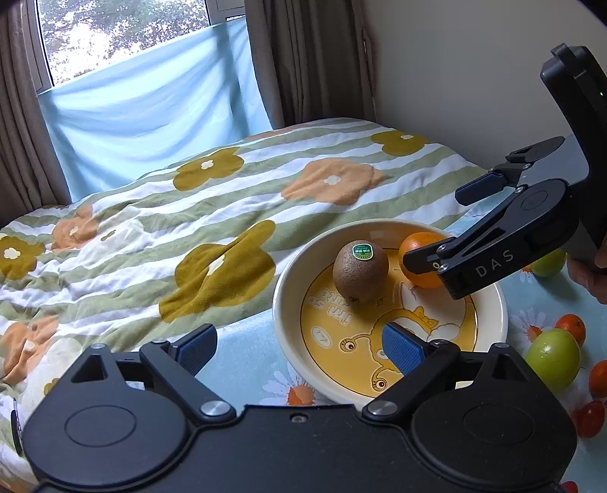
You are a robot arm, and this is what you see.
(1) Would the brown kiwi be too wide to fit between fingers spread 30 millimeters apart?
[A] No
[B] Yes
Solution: [B]
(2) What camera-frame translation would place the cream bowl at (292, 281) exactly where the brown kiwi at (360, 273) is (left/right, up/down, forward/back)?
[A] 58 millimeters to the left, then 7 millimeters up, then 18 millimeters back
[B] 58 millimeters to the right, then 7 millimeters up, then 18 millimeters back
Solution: [B]
